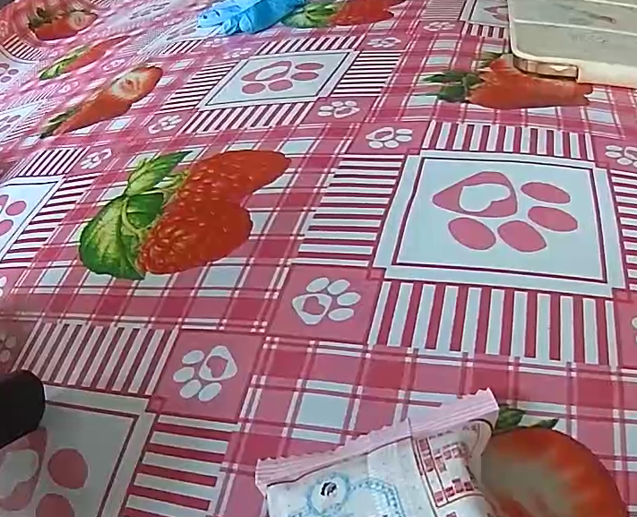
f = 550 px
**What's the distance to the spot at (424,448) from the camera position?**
Approx. 4.0 inches

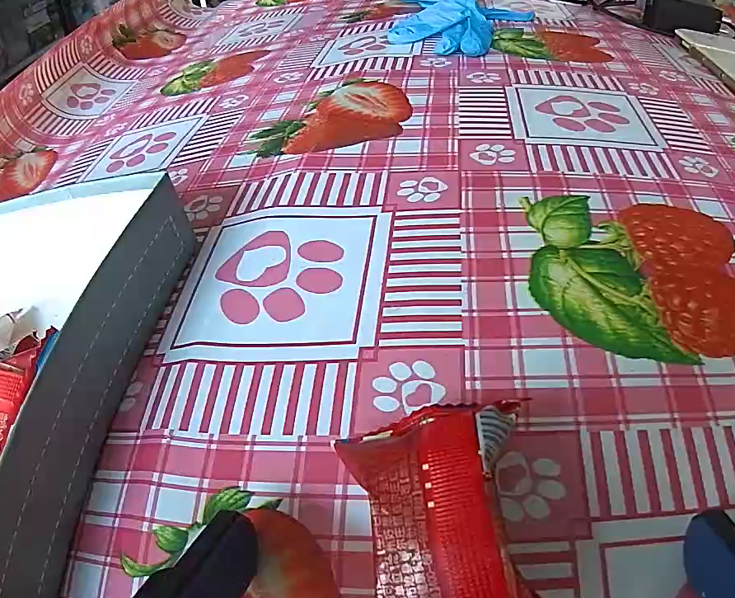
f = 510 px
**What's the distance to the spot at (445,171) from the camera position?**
Approx. 8.1 inches

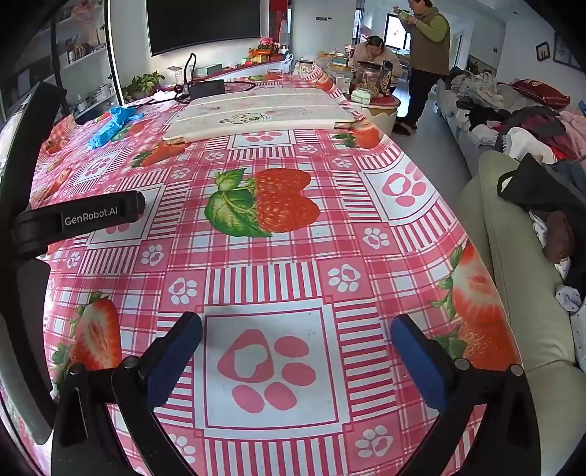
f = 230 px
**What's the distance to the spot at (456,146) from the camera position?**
Approx. 60.8 inches

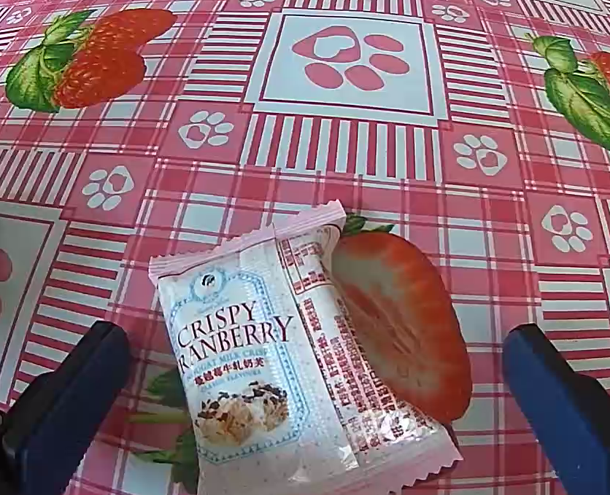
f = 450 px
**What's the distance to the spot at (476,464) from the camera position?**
Approx. 3.9 inches

